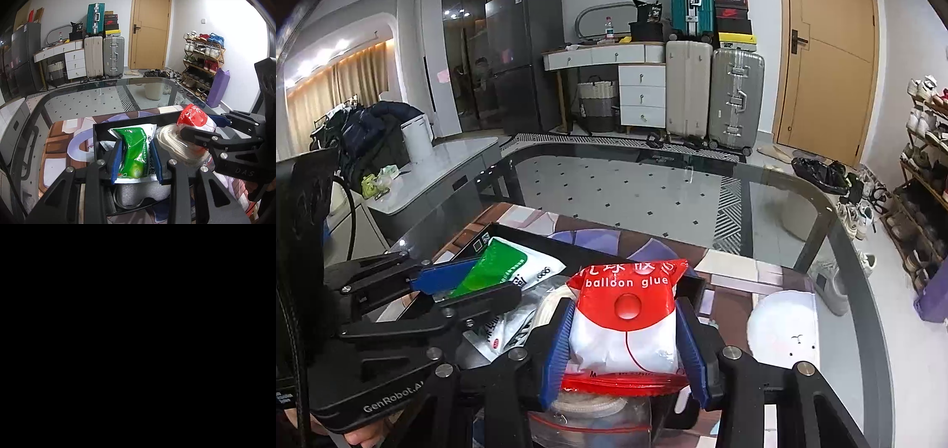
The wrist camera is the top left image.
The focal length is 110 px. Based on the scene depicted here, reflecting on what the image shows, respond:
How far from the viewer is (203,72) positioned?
4.461 feet

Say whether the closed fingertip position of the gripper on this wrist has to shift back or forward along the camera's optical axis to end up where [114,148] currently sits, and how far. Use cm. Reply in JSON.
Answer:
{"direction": "back", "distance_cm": 3.2}

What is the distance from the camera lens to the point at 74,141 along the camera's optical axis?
0.638 feet

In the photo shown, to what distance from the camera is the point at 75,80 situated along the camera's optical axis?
156.8 cm

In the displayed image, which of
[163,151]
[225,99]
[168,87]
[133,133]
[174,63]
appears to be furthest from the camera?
[174,63]

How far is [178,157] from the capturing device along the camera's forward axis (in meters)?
0.117

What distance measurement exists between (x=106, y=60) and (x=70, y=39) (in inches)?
30.48

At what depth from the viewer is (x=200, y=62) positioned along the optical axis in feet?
4.151

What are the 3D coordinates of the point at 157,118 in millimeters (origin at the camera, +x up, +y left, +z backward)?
(-7, -31, -166)

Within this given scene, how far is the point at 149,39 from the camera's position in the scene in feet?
6.253

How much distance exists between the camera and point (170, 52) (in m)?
2.164

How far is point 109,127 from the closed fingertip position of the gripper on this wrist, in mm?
47

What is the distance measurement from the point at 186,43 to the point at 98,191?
189.7 cm

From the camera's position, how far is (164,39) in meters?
1.969

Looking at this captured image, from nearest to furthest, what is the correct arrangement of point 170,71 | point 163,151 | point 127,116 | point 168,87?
1. point 163,151
2. point 127,116
3. point 168,87
4. point 170,71

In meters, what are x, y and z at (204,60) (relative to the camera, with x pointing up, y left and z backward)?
(0.776, -0.965, -1.147)

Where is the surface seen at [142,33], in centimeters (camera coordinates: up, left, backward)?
(172.6, -10.8, -178.0)

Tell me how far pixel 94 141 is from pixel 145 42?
2.436 metres

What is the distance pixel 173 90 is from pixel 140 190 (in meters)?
0.506

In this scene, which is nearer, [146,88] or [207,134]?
[207,134]

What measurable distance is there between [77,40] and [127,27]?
1.053 meters

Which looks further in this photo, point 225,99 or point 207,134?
point 225,99

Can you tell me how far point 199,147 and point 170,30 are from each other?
274.3cm

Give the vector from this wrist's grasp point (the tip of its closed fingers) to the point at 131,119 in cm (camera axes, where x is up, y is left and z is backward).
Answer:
(2.8, 0.8, -2.4)

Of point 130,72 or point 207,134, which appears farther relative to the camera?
point 130,72

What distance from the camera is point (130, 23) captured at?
156.0cm

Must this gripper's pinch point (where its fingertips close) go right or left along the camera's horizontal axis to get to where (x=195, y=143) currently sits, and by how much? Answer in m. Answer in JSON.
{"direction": "right", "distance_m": 0.067}
